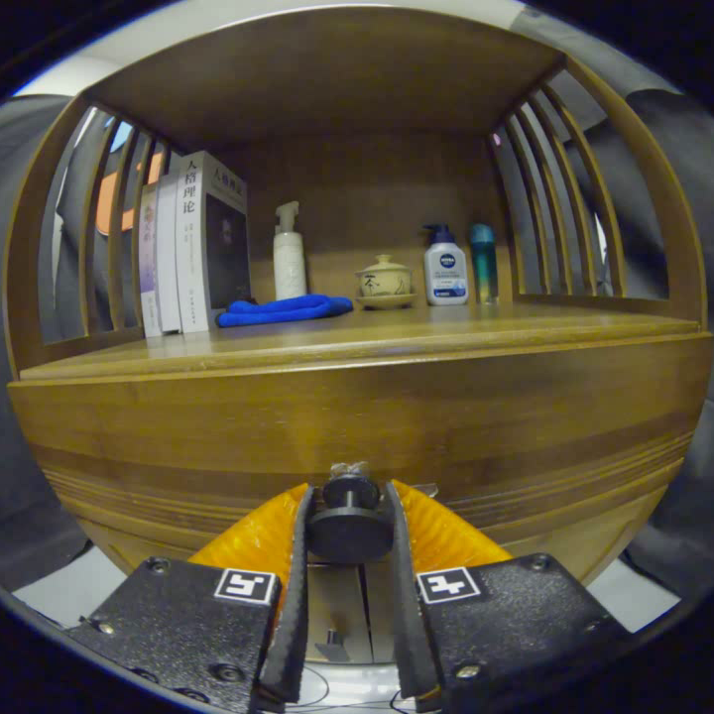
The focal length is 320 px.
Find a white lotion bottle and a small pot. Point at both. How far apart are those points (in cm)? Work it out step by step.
White lotion bottle: at (287, 251), depth ~ 42.0 cm
Small pot: at (388, 276), depth ~ 39.5 cm
Offset across the image ~ 14.8 cm
Depth offset = 42.0 - 39.5 = 2.5 cm
Distance = sqrt(offset across the image**2 + depth offset**2) = sqrt(14.8**2 + 2.5**2) = 15.0 cm
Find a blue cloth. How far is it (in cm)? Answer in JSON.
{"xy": [312, 305], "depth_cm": 34.4}
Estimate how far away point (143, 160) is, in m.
0.270
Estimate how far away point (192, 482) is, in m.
0.145
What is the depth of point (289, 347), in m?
0.140
